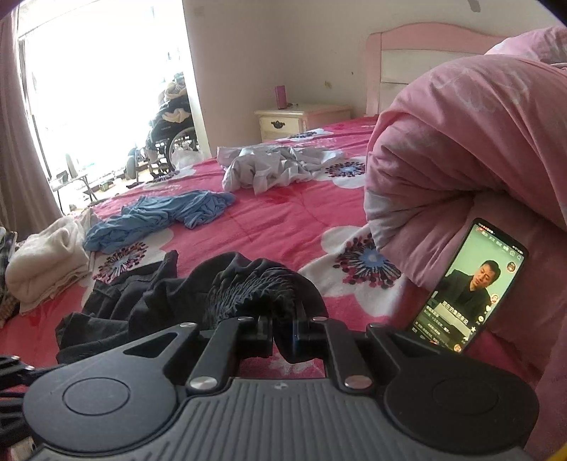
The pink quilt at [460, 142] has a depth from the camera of 8 inches.
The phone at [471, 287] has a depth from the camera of 8 inches.
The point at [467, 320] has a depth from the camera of 8 inches.
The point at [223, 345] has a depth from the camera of 3 inches.
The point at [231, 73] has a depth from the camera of 60 inches.
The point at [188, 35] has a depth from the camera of 50 inches.
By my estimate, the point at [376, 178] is 12 inches from the camera.
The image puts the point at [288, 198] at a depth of 23 inches.
